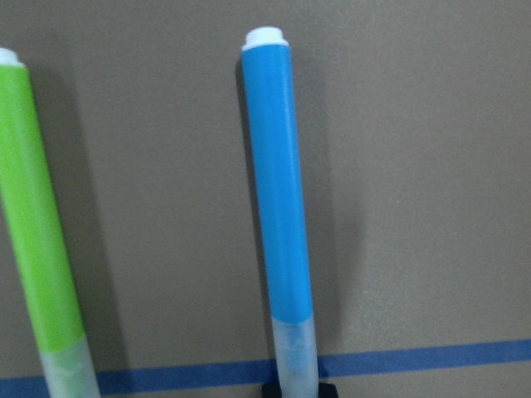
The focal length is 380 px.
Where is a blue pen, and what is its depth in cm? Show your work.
Location: (266, 55)
Endpoints: (260, 214), (303, 211)
Size in pixels = √((303 - 260)² + (214 - 211)²) = 43 px
Real size ≈ 1.4 cm
Depth = focal length · real size / size in pixels = 380 · 1.4 / 43 = 12.4 cm
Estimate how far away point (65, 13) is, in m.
0.124
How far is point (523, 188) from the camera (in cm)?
14.8
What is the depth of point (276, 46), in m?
0.116
